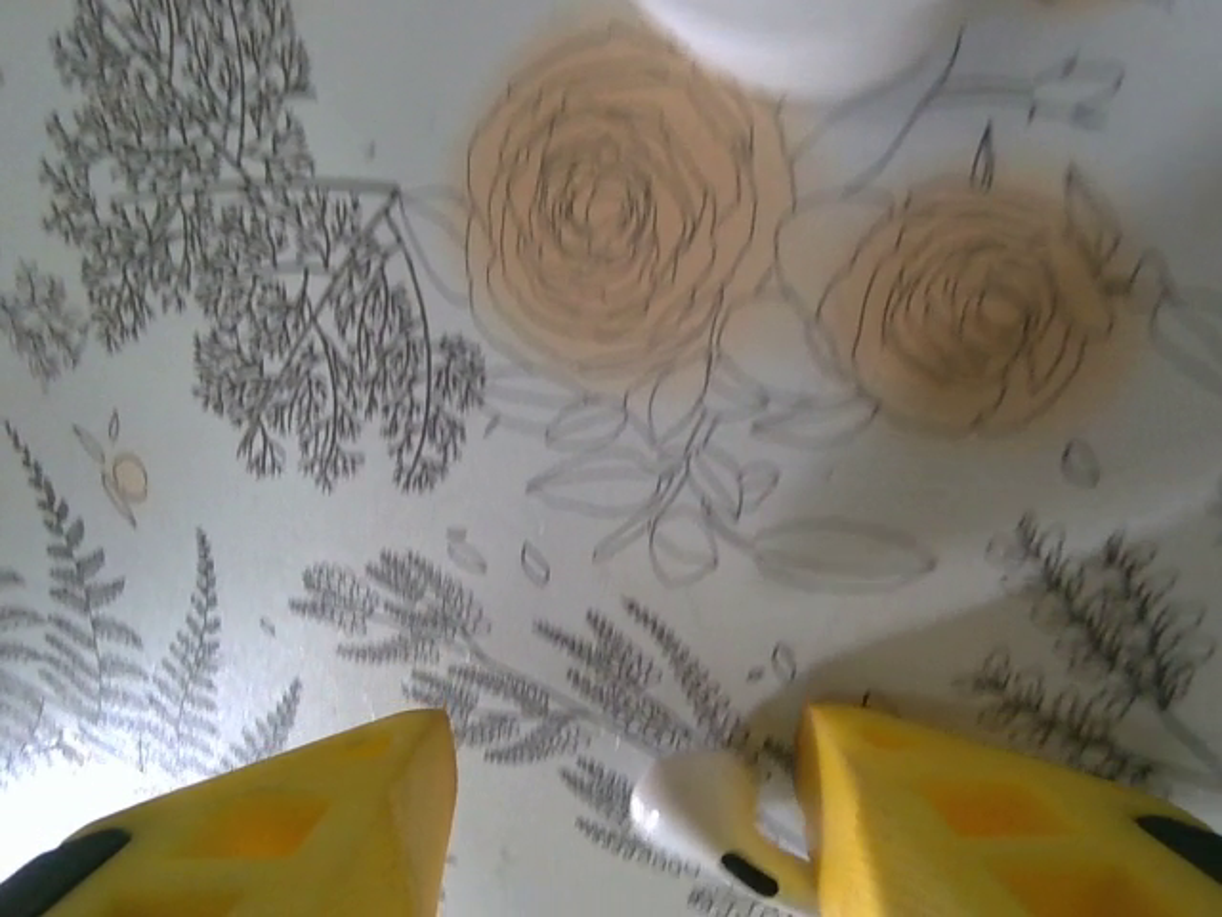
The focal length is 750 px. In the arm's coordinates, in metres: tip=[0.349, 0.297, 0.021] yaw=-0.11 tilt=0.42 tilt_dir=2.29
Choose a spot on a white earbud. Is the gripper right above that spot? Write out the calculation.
White earbud: at (694, 801)
Where the gripper would land: (642, 713)
Error right in the picture ≈ 0.009 m
Error up in the picture ≈ -0.007 m
Picture right, in the arm's axes = (cos(yaw), sin(yaw)) = (cos(-0.11), sin(-0.11)) = (0.994, -0.110)
Picture up, in the arm's axes = (-sin(yaw), cos(yaw)) = (0.110, 0.994)
Move = error right × picture right + error up × picture up = 0.009 × (0.994, -0.110) + (-0.007) × (0.110, 0.994) = (0.008, -0.008) m
Target = tip + move = (0.349, 0.297) + (0.008, -0.008) = (0.357, 0.289) m
Distance to move = √(0.008² + (-0.008)²) = 0.011 m
Lined up (within 0.02 m)? 0.011 < 0.02, so yes
